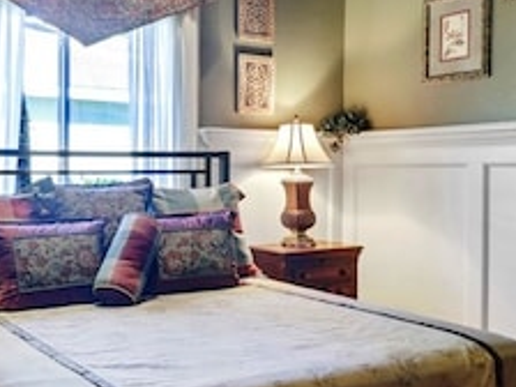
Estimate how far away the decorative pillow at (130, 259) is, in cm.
297.1
